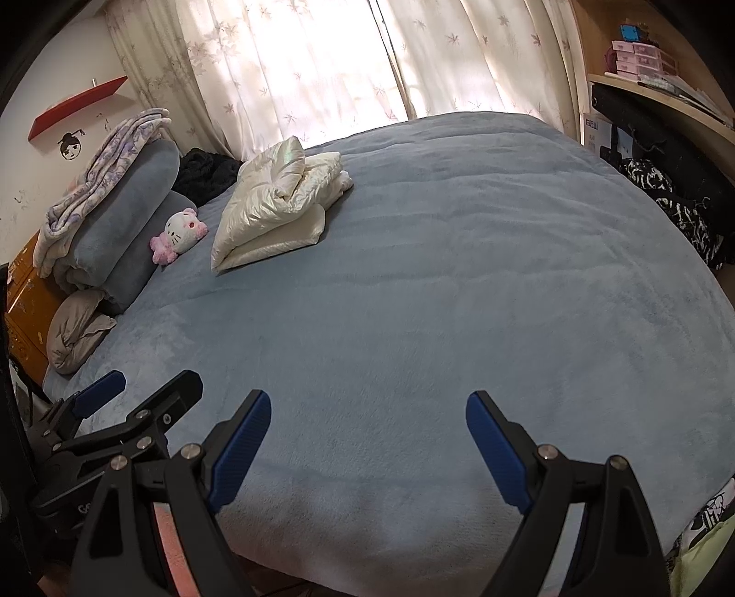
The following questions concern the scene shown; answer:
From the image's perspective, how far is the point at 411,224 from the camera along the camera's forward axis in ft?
1.46

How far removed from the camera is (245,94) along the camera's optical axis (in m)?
1.03

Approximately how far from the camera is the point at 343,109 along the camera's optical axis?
1123mm

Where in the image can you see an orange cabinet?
(28, 294)

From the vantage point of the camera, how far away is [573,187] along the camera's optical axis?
1.349 ft

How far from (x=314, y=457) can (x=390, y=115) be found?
1.46 m

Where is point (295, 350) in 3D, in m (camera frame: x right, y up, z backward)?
(-0.090, -0.039, -0.328)

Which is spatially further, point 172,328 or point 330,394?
point 172,328

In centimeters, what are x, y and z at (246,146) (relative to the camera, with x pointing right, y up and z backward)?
(-71.0, 98.2, -128.2)

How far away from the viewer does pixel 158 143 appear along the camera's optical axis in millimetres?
672

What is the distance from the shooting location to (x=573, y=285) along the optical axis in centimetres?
27.0

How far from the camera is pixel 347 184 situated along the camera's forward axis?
615 millimetres

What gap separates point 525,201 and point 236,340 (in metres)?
0.53

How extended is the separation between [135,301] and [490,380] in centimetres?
94.0

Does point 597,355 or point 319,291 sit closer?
point 597,355

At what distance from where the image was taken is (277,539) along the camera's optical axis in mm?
182

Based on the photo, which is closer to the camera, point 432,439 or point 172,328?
point 432,439

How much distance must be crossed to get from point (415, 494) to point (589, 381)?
0.605 ft
